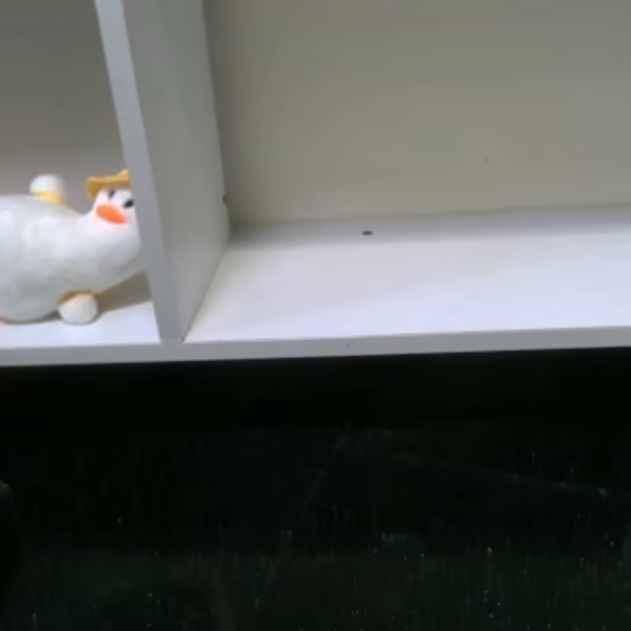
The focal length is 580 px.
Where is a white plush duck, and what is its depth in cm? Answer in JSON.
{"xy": [51, 255], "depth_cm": 33.0}
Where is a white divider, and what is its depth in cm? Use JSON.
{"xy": [151, 28], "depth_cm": 28.4}
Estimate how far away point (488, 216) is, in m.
0.470
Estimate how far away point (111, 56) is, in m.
0.252
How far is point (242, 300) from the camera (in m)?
0.360
